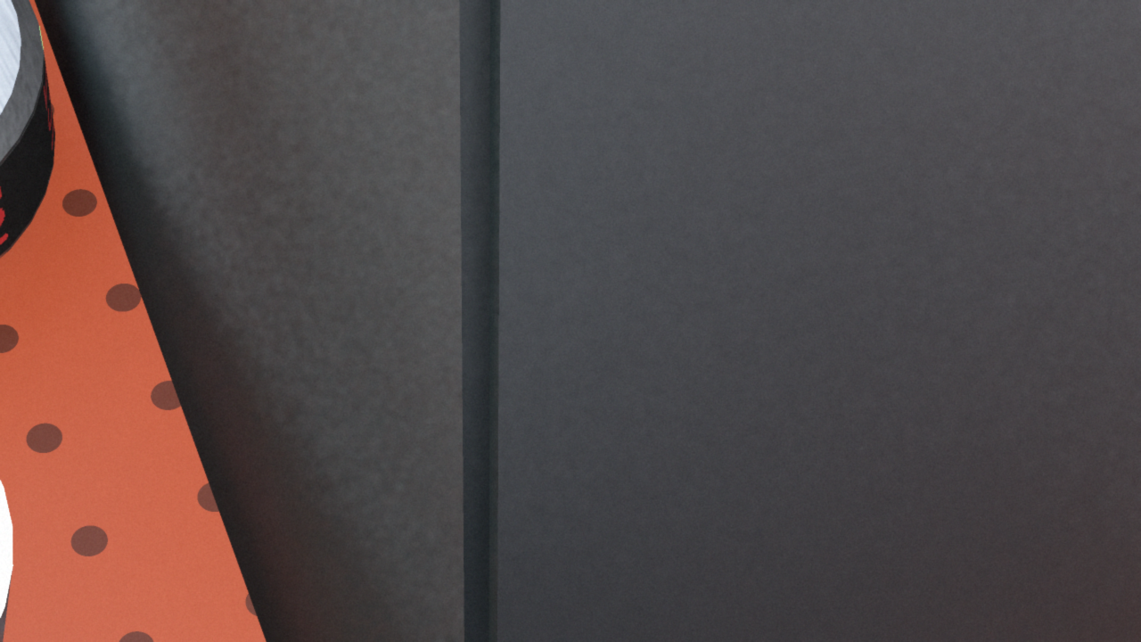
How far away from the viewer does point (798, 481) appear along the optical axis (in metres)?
0.535

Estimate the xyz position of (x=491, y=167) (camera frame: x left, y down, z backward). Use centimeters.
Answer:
(0.9, -1.7, -46.2)

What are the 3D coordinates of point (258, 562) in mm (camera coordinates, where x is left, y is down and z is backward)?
(56, 44, -737)

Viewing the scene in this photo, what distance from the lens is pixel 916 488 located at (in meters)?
0.547

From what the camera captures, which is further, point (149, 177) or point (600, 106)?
point (149, 177)

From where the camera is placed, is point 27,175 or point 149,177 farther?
point 27,175

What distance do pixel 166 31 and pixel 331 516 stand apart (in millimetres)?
89

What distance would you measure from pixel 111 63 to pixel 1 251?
0.069 metres

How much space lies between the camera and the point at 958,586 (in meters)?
0.573

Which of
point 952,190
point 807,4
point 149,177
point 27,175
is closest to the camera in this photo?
point 807,4

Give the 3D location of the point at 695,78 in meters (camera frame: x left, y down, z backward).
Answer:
(-0.014, -0.027, -0.457)

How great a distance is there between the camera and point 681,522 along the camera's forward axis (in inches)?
20.99

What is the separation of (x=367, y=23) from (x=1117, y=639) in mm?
174

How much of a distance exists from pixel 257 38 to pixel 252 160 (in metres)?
0.039

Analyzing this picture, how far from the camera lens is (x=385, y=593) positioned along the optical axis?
601mm

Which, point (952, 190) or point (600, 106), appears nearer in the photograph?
point (600, 106)

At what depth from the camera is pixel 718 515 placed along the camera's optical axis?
53.5 cm

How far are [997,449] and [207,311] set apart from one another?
20.6cm

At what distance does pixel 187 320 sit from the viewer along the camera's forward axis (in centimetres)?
74.3

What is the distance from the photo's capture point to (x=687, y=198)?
0.475m

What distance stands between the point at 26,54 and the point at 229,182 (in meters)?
0.165

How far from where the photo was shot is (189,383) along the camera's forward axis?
76.7 cm

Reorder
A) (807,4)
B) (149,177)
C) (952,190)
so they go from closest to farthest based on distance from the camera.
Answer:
(807,4), (952,190), (149,177)
